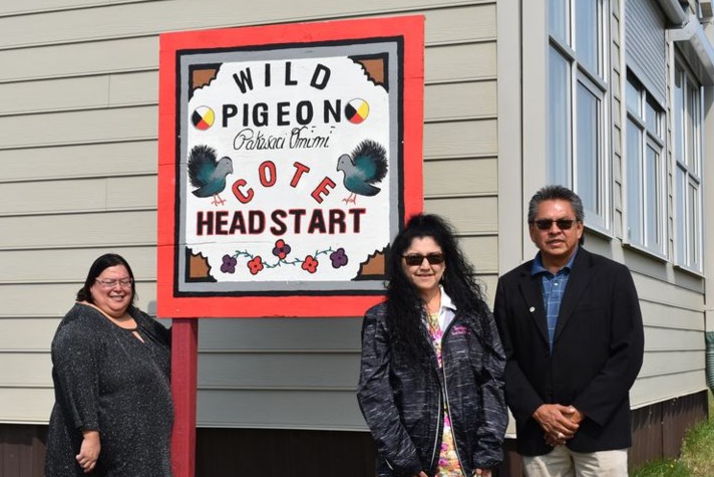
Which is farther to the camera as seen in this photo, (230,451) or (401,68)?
(230,451)

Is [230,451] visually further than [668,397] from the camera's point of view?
No

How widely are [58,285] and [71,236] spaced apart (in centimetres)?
29

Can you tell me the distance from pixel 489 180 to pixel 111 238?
2.19 m

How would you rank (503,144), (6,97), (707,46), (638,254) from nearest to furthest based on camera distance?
(503,144), (6,97), (638,254), (707,46)

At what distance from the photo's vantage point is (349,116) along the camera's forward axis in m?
4.86

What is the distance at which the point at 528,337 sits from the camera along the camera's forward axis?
168 inches

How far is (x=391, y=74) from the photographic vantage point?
482cm

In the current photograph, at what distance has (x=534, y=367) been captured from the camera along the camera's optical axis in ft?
13.9

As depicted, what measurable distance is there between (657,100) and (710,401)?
5.81 meters

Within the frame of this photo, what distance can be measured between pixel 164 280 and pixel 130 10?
1922 millimetres

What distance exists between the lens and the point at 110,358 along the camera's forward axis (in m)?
4.70

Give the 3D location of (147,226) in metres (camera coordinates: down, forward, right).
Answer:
(-0.07, 6.08, -1.17)

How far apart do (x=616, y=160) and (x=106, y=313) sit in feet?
13.8

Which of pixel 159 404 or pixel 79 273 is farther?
pixel 79 273

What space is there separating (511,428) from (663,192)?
495cm

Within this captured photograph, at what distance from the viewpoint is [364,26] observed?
192 inches

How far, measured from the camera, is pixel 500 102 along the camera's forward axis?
5420 mm

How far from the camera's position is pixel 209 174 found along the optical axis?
5.02 m

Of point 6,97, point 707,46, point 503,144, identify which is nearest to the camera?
point 503,144

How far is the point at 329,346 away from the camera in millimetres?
5662

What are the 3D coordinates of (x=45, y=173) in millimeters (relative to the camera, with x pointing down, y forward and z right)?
(-378, 6320, -1808)

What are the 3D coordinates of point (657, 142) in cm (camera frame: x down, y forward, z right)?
(-84, 955, 263)
